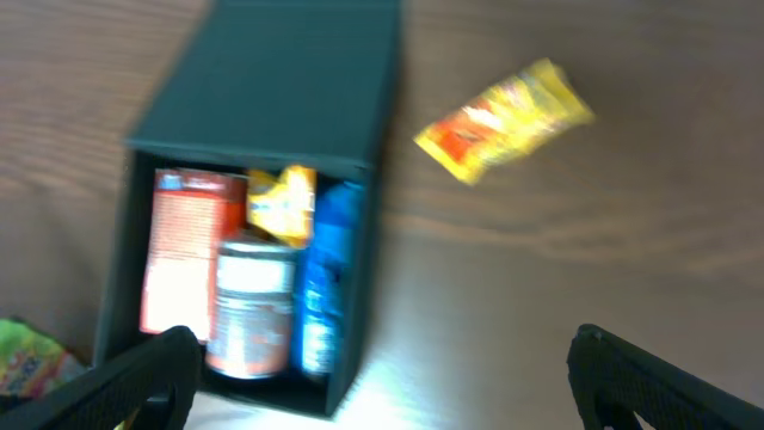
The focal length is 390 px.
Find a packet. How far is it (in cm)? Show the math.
Pixel: (529, 108)
Edges: (437, 161), (569, 88)
Size in the image = √((569 − 437)² + (161 − 88)²) = 151 px
Physical size ≈ 11.9 cm
Depth = focal length × physical size / size in the image = 390 × 11.9 / 151 = 30.7 cm
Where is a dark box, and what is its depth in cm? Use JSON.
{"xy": [271, 102], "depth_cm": 31.5}
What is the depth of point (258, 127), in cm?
30.4
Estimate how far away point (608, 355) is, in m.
0.079
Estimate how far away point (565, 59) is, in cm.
33.5
